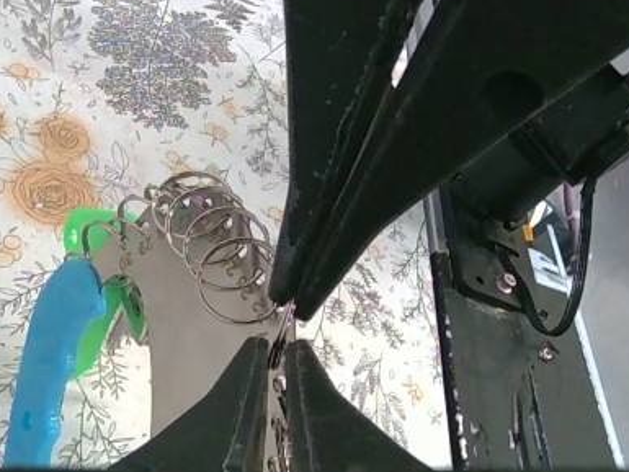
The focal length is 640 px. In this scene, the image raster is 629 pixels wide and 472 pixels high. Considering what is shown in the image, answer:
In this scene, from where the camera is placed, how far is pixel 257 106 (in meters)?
0.438

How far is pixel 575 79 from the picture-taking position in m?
0.077

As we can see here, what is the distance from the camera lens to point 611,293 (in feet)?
1.686

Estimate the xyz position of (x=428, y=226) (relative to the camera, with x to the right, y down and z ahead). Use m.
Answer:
(0.080, -0.006, 0.453)

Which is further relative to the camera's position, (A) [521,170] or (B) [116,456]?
(A) [521,170]

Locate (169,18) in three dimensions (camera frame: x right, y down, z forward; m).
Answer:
(-0.103, -0.153, 0.451)

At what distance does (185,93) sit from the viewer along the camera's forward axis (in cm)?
41.0

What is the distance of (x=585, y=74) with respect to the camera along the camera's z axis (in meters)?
0.076

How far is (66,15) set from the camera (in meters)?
0.400

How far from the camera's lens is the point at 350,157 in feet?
0.346

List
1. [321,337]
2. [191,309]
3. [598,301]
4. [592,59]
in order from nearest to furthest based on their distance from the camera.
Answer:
[592,59], [191,309], [321,337], [598,301]

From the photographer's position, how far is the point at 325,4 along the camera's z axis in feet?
0.276

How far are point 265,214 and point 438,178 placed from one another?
283 mm

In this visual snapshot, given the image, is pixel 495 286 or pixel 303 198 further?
pixel 495 286

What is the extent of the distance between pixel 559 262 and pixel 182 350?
40.7cm

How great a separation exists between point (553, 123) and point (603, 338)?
6.79 inches

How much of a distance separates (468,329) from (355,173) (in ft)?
1.037

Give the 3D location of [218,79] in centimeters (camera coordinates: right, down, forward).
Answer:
(-6.6, -10.6, 43.7)

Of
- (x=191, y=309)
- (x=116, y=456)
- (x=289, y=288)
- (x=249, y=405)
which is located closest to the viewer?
(x=249, y=405)

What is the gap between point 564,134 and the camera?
1.304 ft

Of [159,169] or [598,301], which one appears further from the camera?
[598,301]

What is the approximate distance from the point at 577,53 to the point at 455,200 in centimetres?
40.5

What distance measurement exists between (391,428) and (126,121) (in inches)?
8.97
